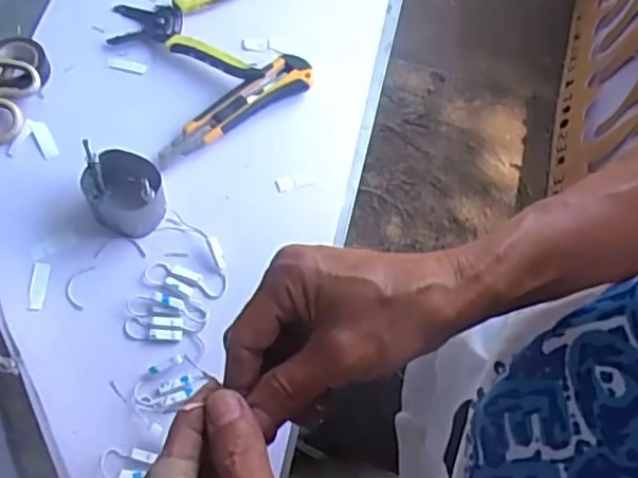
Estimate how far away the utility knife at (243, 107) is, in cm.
61.3
